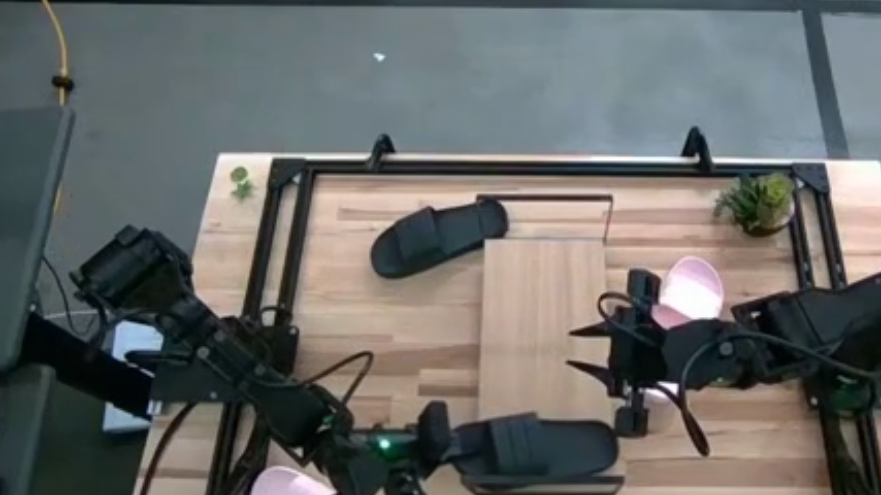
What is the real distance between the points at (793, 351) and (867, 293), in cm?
9.6
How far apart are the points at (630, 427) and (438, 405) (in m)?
0.251
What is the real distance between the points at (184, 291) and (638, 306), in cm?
48.0
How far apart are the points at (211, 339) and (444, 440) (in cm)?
28.3
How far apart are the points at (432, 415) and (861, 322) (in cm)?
48.5
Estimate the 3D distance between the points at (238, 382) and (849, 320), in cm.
63.6
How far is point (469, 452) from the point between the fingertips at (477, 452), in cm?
2.0
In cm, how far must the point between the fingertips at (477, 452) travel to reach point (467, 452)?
2.4
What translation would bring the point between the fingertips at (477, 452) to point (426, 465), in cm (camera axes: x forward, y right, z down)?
-2.9, -6.6, 0.9
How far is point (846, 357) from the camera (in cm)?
90.4
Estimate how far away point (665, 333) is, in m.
0.679
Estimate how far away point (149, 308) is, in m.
0.722
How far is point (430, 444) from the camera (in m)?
0.782
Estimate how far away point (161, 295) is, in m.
0.727
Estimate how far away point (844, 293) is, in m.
0.638
